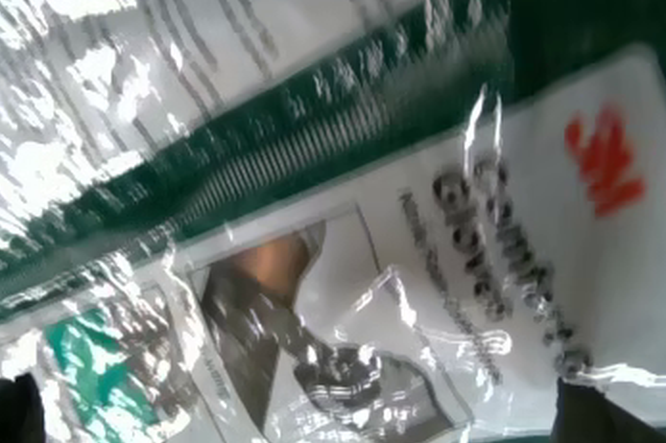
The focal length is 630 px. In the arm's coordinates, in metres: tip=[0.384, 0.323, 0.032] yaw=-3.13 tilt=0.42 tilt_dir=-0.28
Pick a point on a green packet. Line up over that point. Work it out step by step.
Green packet: at (273, 211)
Spot straight below the gripper: (355, 310)
Error right in the image: about -0.018 m
Error up in the image: about 0.019 m
Image right, in the arm's axes = (cos(yaw), sin(yaw)) = (cos(-3.13), sin(-3.13)) = (-1.000, -0.012)
Image up, in the arm's axes = (-sin(yaw), cos(yaw)) = (0.012, -1.000)
Move = error right * image right + error up * image up = -0.018 * (-1.000, -0.012) + 0.019 * (0.012, -1.000) = (0.018, -0.019) m
Target = tip + move = (0.384, 0.323) + (0.018, -0.019) = (0.402, 0.304) m
Distance to move = sqrt(0.018^2 + (-0.019)^2) = 0.026 m
Lined up to begin with (within 0.02 m)? 0.026 >= 0.02, so no
